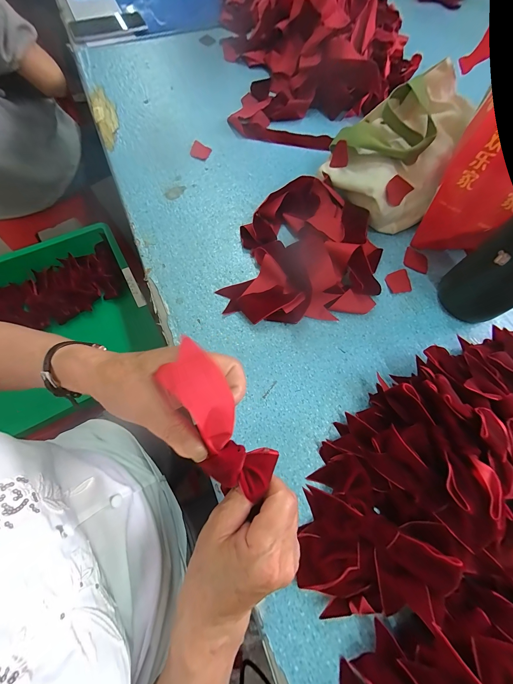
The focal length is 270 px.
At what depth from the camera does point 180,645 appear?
182mm

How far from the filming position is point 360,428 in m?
0.283

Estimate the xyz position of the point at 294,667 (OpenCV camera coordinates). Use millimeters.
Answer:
(32, 273, 226)

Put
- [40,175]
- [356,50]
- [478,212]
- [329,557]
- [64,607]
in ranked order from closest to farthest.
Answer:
[64,607]
[329,557]
[478,212]
[356,50]
[40,175]

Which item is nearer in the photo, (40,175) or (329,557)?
(329,557)

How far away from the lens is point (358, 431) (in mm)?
282

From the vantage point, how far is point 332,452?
11.09 inches

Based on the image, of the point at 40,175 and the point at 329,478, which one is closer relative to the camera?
the point at 329,478

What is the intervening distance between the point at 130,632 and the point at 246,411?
0.655ft

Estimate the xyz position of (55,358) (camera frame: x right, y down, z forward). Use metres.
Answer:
(-0.163, 0.013, 0.220)

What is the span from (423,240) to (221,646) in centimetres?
48.1

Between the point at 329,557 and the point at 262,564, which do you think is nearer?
the point at 262,564

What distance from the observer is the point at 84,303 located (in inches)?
23.06

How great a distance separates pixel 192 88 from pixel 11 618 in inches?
30.10

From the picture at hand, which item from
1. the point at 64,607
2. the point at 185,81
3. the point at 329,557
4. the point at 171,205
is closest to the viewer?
the point at 64,607

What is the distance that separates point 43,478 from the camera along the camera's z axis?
20.3 cm

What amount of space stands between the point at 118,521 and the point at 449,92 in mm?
687

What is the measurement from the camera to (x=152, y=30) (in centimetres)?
61.4

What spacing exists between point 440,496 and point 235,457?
0.626 feet

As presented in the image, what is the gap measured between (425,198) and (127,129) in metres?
0.517

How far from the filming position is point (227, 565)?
17.1 centimetres

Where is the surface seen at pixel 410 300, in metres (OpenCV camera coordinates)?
(0.212, -0.056, 0.371)

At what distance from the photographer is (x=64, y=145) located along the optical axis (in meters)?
0.687
